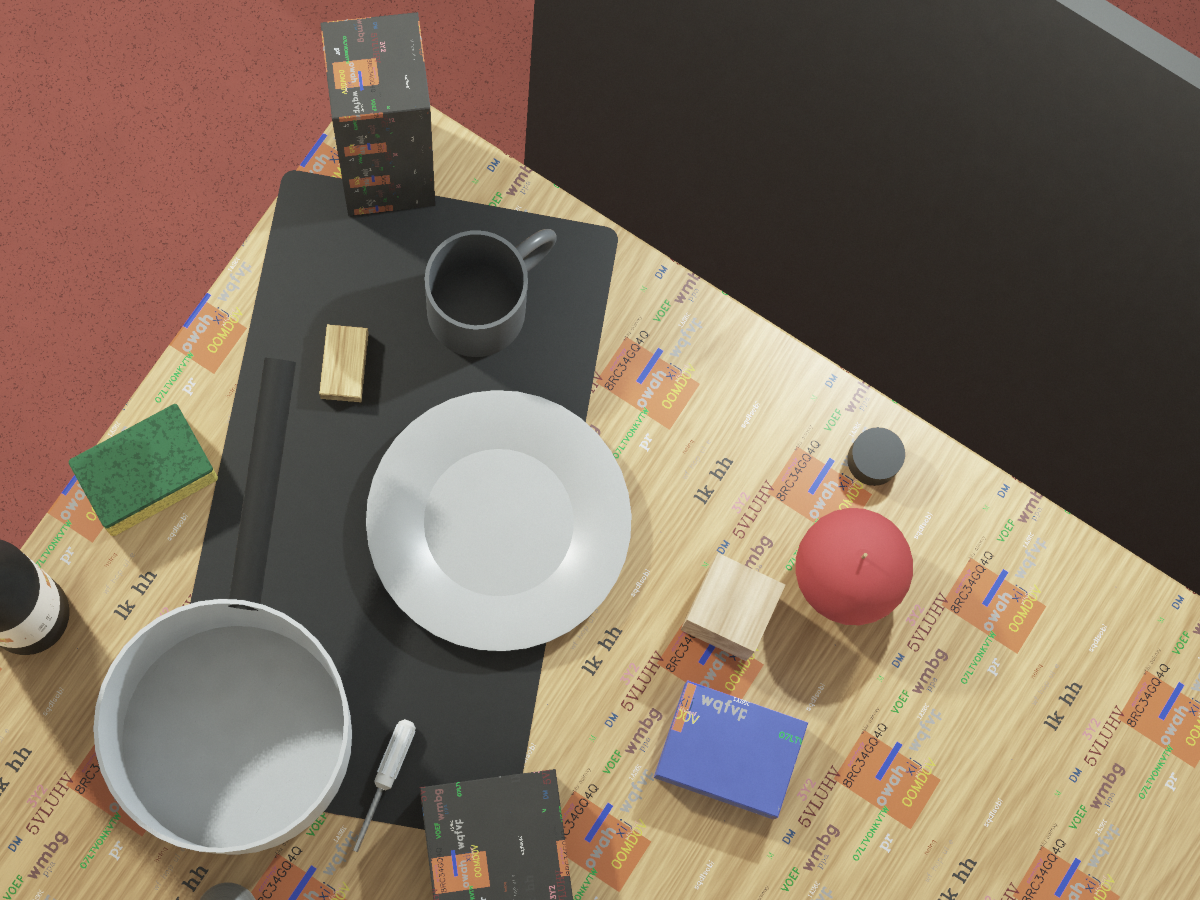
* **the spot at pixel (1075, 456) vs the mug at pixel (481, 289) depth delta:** 2.3 feet
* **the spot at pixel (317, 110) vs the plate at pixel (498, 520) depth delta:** 3.4 feet
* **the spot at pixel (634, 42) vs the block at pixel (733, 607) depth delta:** 1.7 feet
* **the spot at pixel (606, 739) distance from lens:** 5.4 feet
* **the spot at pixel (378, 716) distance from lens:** 5.3 feet
